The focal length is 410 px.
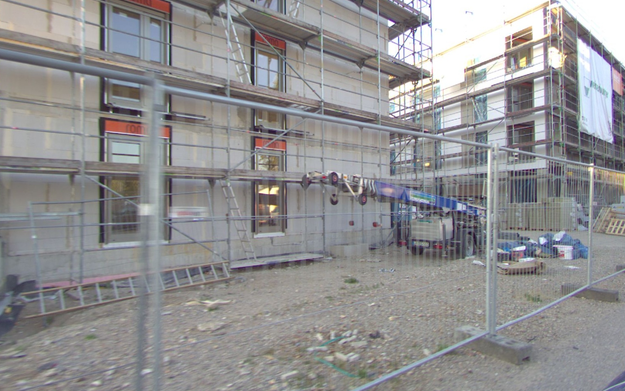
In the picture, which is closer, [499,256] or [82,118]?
[82,118]

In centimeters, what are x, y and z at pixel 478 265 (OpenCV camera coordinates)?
(348, 143, 887)

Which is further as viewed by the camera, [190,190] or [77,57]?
[190,190]

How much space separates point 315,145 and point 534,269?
22.2ft

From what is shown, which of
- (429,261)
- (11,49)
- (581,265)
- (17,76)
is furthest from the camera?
(429,261)

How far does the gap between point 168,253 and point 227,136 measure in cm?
325

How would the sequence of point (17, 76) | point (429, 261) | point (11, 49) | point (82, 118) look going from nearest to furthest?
point (11, 49) → point (17, 76) → point (82, 118) → point (429, 261)

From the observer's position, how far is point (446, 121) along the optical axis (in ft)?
109

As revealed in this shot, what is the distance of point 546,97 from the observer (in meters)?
25.9

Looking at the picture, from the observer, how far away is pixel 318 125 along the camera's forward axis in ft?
42.1

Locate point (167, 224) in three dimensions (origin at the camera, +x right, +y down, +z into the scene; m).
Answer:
(-3.36, 0.64, 9.20)

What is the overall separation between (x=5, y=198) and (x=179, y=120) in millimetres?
3913

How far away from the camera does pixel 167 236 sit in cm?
925

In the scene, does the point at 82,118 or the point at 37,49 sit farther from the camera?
the point at 82,118

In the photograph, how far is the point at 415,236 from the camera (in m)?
11.7

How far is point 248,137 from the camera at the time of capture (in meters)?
11.0

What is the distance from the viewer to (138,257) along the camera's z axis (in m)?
8.80

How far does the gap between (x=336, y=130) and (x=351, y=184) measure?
4.44m

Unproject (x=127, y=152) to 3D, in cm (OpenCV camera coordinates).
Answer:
(-412, -92, 879)

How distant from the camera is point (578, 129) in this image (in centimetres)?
3015

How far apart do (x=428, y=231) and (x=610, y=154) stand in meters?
30.1

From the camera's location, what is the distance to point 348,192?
30.9 feet

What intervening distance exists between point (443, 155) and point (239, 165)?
82.3 feet
